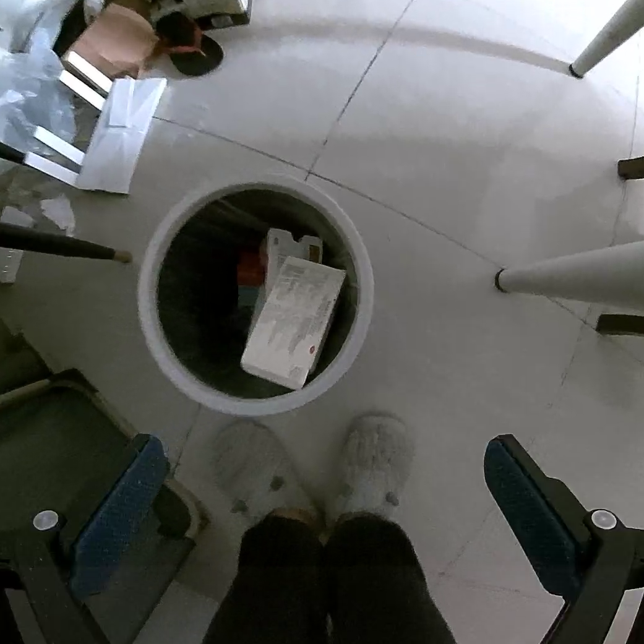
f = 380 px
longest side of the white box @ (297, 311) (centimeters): 15.2
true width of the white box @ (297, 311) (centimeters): 8.0
